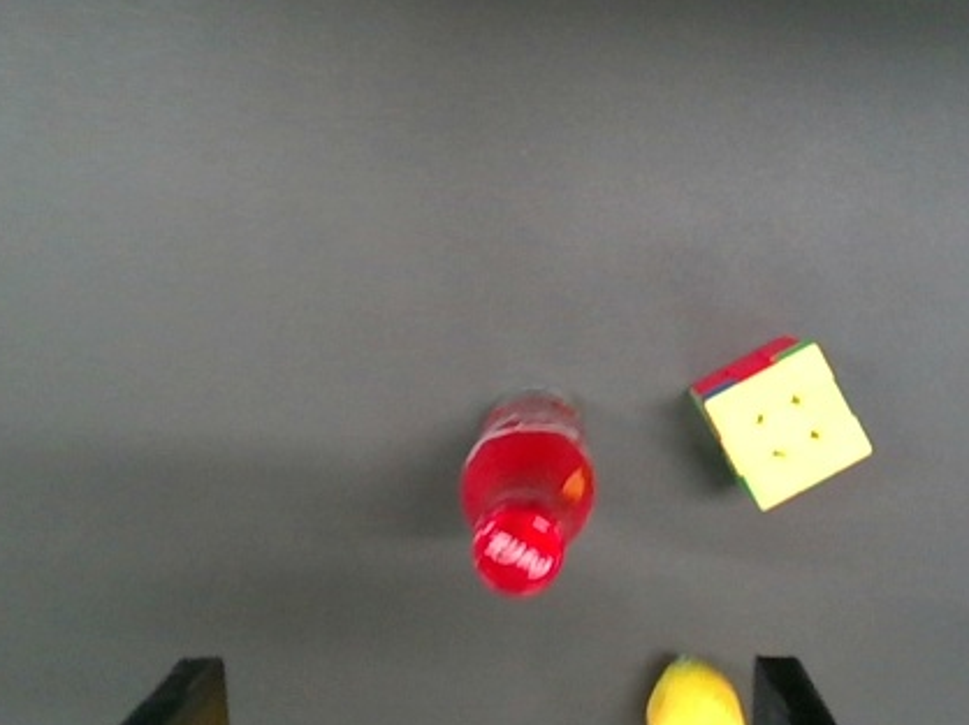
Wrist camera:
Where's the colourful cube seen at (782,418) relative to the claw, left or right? Right
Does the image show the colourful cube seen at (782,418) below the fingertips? No
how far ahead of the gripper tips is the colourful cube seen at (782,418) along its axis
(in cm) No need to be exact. 25 centimetres
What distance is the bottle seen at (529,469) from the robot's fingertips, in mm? 158 millimetres
